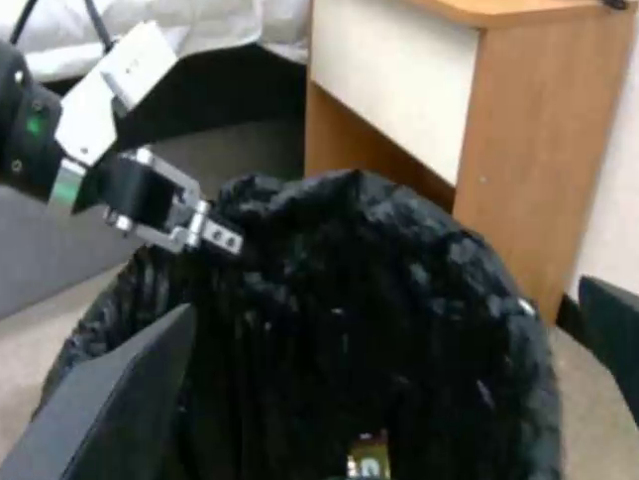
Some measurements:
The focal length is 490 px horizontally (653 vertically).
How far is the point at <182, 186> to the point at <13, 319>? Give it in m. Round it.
0.67

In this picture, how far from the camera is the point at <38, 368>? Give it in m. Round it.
0.76

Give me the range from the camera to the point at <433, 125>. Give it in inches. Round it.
24

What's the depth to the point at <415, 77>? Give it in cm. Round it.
63

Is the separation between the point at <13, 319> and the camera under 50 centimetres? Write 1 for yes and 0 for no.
0

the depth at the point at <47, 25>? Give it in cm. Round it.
67

